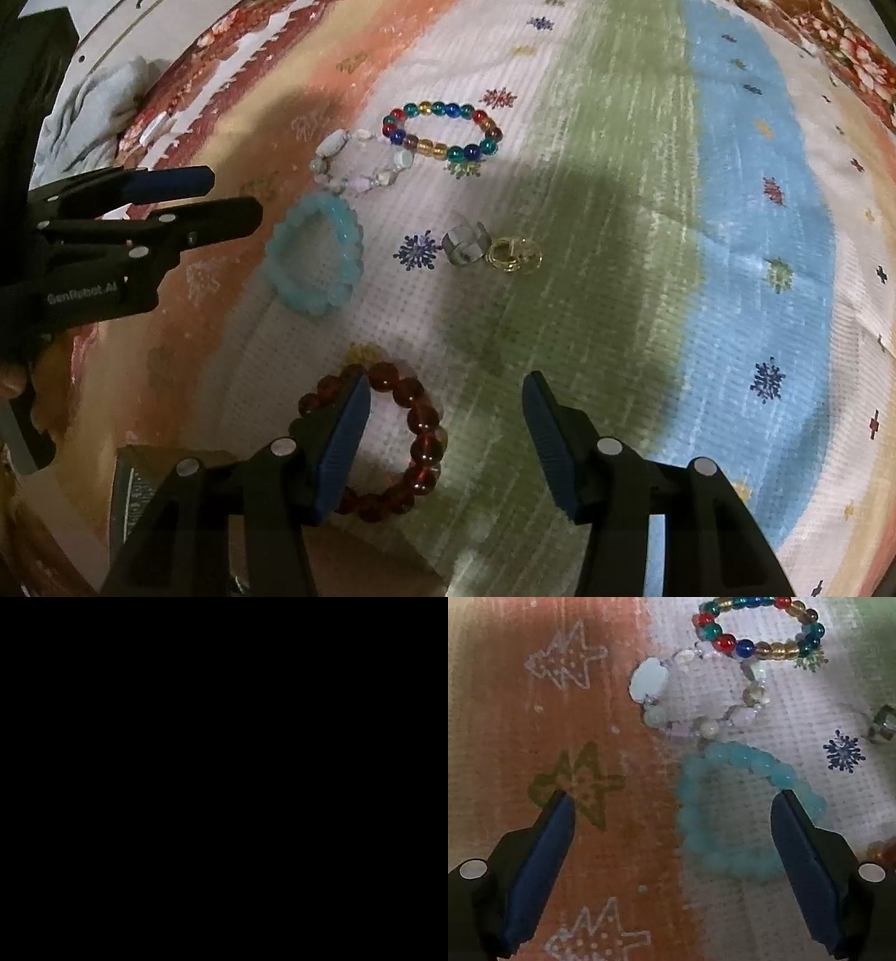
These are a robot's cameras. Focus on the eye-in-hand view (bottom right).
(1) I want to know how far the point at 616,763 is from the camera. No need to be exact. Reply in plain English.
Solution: The distance between the camera and the point at 616,763 comes out to 0.17 m.
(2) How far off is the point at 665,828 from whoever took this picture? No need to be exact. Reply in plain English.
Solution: The point at 665,828 lies at roughly 0.16 m from the camera.
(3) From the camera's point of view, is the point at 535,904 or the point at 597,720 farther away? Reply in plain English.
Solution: From the camera's viewpoint, the farther of the point at 597,720 and the point at 535,904 is the point at 597,720.
